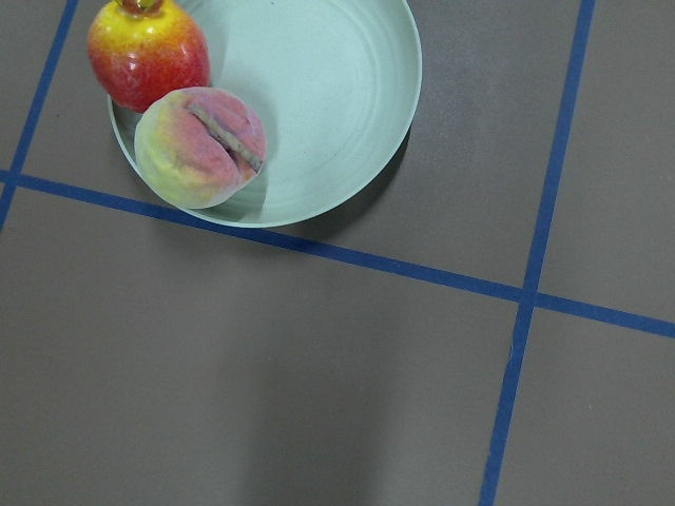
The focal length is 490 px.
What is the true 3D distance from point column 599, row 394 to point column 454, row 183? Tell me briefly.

Roughly 17.9 cm.

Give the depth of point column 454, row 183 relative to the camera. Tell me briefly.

Around 36.0 cm.

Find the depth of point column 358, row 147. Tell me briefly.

36.2 cm or so.

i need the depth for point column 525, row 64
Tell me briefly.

Roughly 36.7 cm from the viewpoint.

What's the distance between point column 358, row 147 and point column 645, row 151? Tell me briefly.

approx 20.9 cm

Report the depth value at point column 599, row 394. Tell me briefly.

Estimated at 33.6 cm.

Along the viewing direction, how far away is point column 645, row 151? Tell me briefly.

Somewhere near 35.3 cm.

